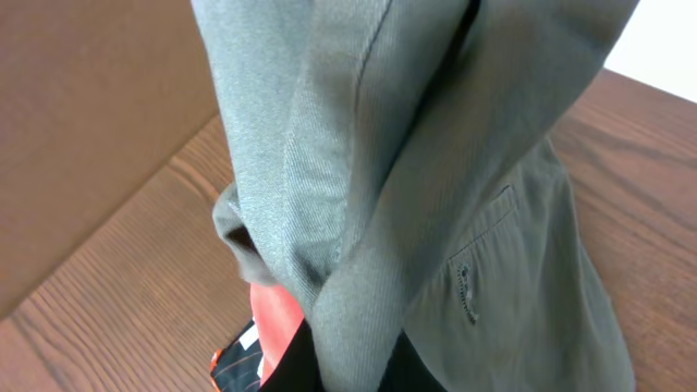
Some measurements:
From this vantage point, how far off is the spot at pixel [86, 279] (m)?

0.320

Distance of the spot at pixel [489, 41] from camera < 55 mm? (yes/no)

no

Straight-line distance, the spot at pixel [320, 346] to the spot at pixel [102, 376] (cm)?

32.1

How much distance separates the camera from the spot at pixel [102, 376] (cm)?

28.9

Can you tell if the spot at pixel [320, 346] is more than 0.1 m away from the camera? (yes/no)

no

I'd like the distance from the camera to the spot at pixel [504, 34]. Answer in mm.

101

